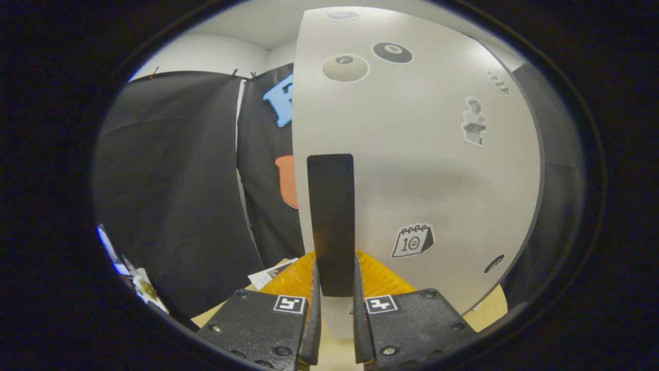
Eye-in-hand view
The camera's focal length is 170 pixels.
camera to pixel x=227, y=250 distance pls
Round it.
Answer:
77 centimeters from the camera.
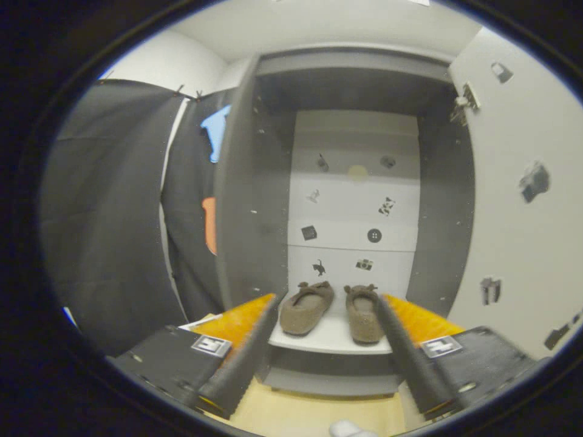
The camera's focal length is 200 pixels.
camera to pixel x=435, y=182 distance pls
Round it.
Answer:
34 centimeters from the camera.
